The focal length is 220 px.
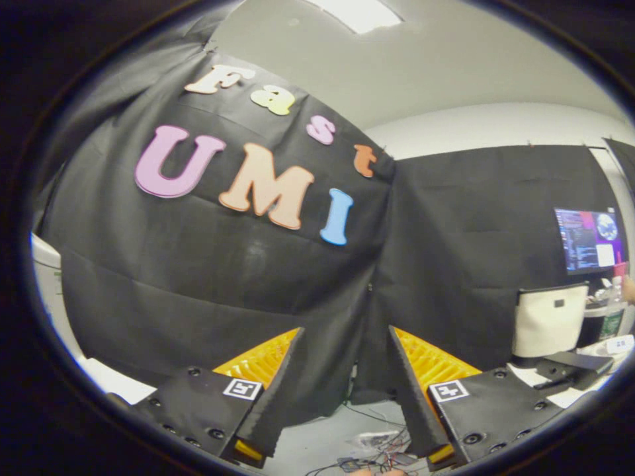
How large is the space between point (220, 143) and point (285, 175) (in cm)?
30.5

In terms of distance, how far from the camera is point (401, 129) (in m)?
1.83

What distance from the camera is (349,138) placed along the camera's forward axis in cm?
110.6

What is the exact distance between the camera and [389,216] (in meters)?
1.21

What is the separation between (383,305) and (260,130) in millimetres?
1086

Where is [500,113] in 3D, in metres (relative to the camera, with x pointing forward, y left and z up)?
(1.058, -1.512, 1.329)

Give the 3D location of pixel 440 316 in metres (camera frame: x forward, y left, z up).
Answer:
(0.816, -0.549, -0.415)

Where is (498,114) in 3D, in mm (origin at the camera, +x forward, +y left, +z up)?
(1071, -1490, 1316)

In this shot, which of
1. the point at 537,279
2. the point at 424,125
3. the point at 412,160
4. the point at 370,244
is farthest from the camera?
the point at 424,125

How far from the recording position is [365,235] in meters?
1.06

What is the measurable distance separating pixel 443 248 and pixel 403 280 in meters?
0.28

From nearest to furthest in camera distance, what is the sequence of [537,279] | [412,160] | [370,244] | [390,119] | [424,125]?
[537,279], [370,244], [412,160], [424,125], [390,119]

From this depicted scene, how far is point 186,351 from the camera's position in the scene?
1.654ft

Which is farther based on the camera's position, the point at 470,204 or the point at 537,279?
the point at 470,204

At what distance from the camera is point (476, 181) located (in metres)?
0.91

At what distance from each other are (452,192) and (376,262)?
0.62 metres

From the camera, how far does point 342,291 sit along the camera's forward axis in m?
0.94

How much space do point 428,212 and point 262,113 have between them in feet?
3.29

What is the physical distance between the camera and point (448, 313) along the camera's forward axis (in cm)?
79.5

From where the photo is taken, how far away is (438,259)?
92.1cm

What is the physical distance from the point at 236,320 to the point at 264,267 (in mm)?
237

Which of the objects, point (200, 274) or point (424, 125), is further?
point (424, 125)

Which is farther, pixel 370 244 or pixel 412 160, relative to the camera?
pixel 412 160
